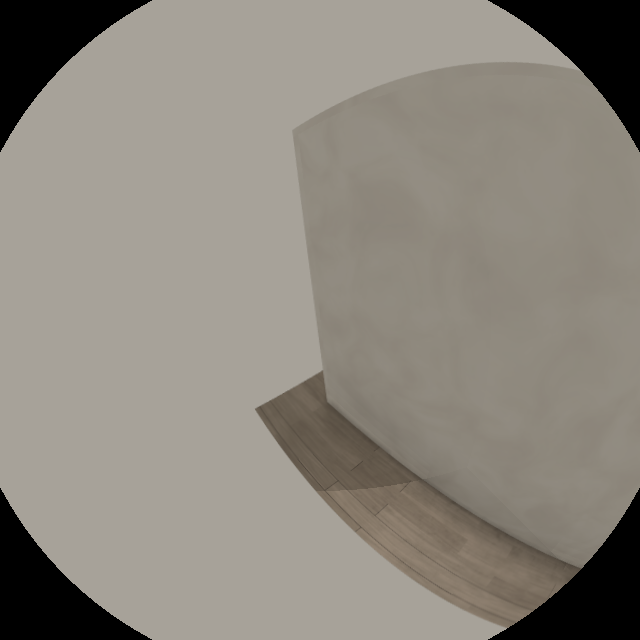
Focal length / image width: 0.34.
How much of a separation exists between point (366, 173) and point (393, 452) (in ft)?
6.47

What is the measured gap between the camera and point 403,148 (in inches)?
24.77

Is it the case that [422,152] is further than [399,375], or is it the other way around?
[399,375]

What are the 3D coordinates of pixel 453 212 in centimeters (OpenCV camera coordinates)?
(47.9, -38.6, 61.2)

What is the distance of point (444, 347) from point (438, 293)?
0.25m

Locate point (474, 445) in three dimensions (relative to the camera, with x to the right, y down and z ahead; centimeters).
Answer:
(84.5, 68.6, 83.8)

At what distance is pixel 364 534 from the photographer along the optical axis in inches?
39.60

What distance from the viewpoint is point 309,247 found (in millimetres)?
1428

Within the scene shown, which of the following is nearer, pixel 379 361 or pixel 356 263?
pixel 356 263

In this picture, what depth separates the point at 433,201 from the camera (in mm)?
655

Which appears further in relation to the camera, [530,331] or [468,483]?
[468,483]

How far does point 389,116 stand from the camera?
1.911 feet

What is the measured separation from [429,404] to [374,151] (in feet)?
4.29

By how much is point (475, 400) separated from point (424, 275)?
636 millimetres

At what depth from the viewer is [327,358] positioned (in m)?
1.84

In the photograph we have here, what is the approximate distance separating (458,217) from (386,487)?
73.17 inches

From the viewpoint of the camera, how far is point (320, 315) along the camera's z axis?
5.441 ft

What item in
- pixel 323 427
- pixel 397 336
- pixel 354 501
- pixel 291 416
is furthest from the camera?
pixel 291 416

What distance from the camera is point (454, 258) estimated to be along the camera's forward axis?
688 mm

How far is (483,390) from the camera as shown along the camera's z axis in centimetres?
74.3

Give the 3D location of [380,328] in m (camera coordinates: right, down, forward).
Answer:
(0.336, 0.047, 1.178)

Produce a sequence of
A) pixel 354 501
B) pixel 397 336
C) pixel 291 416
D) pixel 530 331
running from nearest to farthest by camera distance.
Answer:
pixel 530 331
pixel 397 336
pixel 354 501
pixel 291 416

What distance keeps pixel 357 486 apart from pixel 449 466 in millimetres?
755
